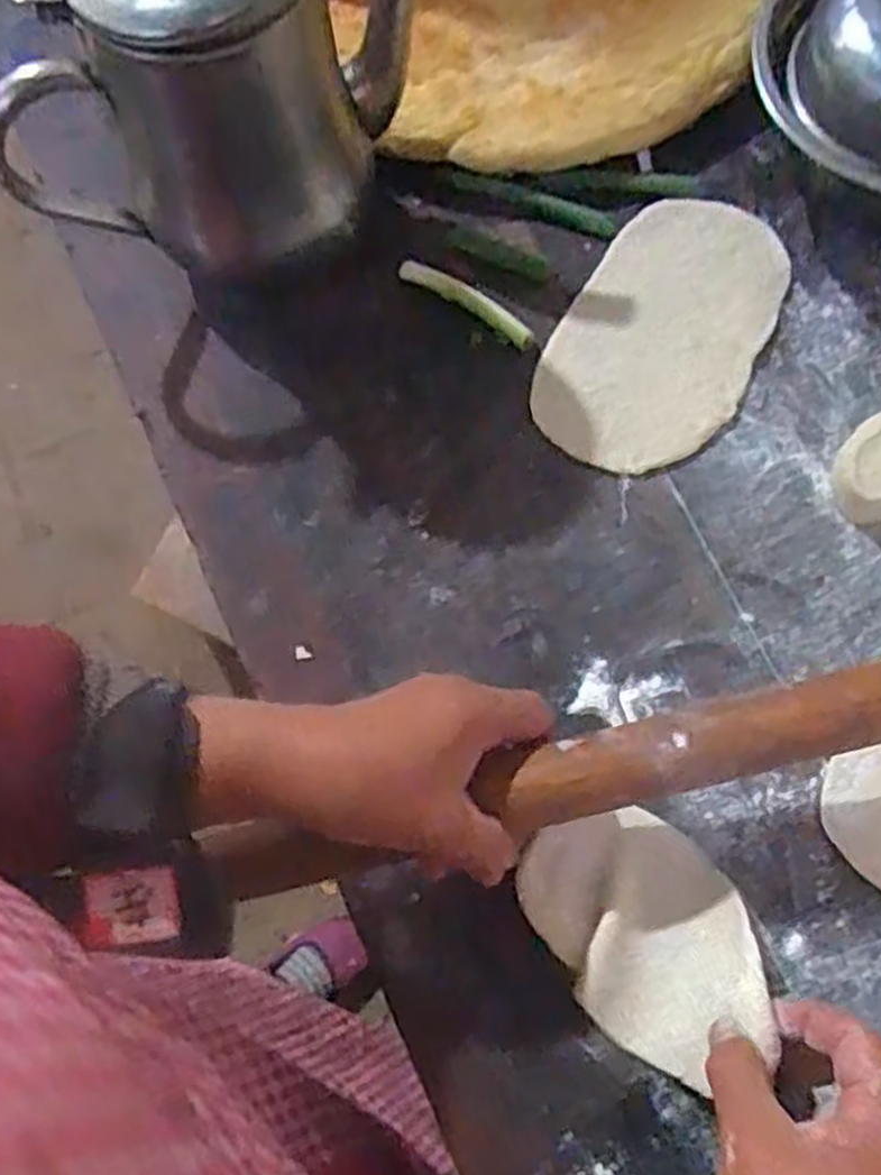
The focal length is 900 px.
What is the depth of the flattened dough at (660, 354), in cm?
45.6
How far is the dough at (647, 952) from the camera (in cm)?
38.9
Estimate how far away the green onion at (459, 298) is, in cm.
45.7
